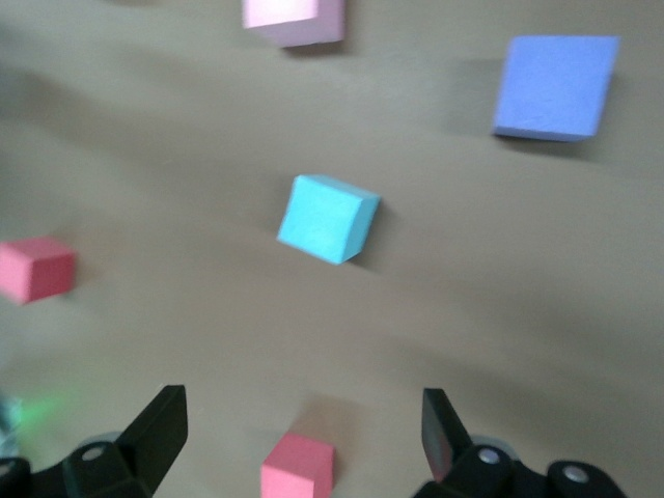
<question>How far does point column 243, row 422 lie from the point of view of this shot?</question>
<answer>~48.8 cm</answer>
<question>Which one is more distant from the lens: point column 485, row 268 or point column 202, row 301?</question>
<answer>Point column 202, row 301</answer>
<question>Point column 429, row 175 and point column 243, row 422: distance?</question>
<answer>~36.2 cm</answer>
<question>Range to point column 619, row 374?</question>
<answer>~33.1 cm</answer>
